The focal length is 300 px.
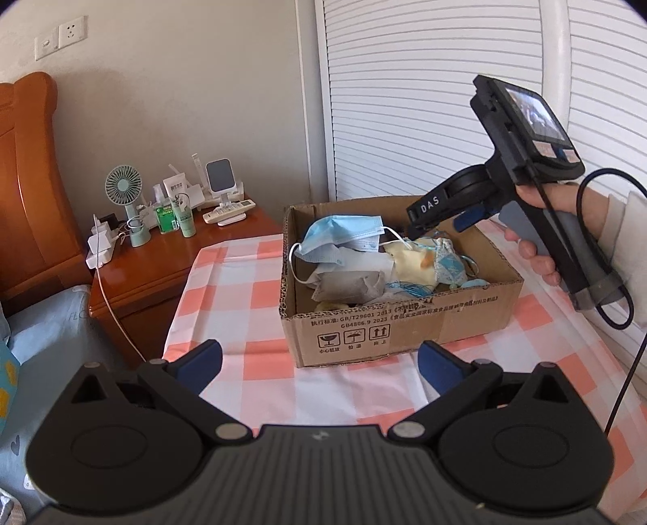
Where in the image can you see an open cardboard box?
[404,331]

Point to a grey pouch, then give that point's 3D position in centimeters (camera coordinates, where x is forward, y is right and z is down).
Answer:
[352, 285], at (33.9, 3.6, 1.8)

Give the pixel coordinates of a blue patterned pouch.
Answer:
(449, 263)

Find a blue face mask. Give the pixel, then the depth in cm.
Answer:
(344, 234), 43.2 cm

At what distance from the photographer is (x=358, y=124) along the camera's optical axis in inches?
32.40

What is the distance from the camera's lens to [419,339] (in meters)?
0.290

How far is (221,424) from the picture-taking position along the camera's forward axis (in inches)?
2.38

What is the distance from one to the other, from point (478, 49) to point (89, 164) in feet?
3.347

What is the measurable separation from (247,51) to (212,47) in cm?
11.4

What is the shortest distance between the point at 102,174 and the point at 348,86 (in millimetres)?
784

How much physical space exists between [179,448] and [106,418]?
0.073 feet

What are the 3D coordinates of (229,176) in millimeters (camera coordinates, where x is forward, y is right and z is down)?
(701, -227, -232)

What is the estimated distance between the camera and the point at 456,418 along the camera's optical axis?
0.062 m

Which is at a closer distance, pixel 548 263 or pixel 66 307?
pixel 548 263

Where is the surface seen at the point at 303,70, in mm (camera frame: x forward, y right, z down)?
(842, -58, -662)

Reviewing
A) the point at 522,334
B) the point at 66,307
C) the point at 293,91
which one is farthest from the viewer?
the point at 293,91

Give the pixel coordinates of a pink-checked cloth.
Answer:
(243,283)

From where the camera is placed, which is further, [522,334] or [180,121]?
[180,121]

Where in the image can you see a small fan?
[123, 188]

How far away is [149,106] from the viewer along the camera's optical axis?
68.3 cm

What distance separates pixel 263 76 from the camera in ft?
2.649

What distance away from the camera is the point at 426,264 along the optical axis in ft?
1.252

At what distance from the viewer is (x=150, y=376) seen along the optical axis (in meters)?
0.078
